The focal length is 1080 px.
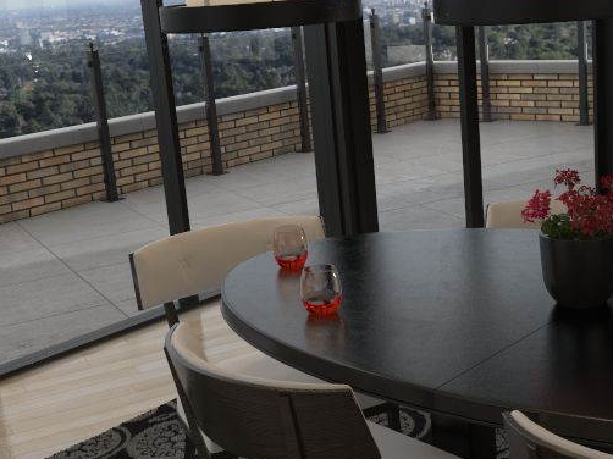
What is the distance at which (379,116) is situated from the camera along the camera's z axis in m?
5.81

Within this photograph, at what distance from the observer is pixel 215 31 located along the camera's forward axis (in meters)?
2.69

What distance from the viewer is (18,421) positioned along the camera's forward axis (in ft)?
13.4

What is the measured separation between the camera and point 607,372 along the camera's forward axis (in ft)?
6.59

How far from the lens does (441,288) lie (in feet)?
8.63

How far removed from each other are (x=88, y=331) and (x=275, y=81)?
1623 millimetres

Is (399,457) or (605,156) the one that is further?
(605,156)

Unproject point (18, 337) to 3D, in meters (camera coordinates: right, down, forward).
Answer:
(-1.21, 0.46, 4.65)

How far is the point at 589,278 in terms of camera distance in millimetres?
2334

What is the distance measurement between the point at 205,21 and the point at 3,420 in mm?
2088

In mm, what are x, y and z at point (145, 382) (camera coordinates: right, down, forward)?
(-640, 614, 4364)

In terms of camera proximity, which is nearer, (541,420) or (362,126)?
(541,420)

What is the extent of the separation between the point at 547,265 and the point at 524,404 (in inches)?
21.7

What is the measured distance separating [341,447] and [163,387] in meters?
2.35

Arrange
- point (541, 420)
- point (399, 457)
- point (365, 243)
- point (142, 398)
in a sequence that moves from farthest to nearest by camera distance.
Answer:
point (142, 398), point (365, 243), point (399, 457), point (541, 420)

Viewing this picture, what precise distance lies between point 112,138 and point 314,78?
135cm

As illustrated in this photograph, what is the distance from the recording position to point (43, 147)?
15.2 feet

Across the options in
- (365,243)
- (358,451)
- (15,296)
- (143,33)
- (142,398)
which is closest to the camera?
(358,451)

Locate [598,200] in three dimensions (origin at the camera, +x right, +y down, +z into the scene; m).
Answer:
(0.64, -0.06, 2.31)

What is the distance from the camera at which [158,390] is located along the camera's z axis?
168 inches

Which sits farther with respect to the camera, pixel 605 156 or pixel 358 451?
pixel 605 156

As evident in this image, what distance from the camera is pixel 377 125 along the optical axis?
5.83m

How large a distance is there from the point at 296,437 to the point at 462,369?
352 millimetres
